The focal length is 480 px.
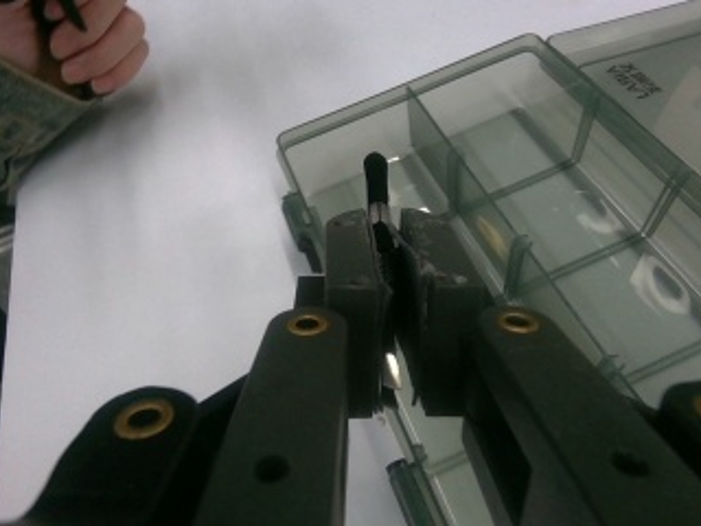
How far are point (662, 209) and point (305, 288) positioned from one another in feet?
0.531

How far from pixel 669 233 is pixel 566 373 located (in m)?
0.160

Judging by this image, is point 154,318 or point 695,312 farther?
point 154,318

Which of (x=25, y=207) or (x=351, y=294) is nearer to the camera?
(x=351, y=294)

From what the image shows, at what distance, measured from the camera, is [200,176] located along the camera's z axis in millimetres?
271

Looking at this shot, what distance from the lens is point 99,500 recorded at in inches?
1.90

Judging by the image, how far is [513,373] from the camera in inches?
2.54

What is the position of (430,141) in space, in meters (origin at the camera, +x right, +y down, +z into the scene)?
(0.036, -0.055, 0.215)

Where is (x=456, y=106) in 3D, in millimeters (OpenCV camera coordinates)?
(53, -79, 238)

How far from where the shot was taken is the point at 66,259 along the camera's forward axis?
256 millimetres

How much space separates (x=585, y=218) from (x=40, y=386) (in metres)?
0.259

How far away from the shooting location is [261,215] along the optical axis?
246mm

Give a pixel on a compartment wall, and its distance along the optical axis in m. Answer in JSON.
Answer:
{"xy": [410, 104], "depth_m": 0.218}

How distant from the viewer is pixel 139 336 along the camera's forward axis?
222 millimetres

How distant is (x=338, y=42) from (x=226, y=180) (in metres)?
0.127

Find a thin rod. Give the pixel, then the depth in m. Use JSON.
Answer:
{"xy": [377, 180], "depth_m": 0.129}

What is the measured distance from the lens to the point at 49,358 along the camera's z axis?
0.740ft

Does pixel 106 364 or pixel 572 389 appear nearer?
pixel 572 389

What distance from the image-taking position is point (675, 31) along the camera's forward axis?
0.844ft
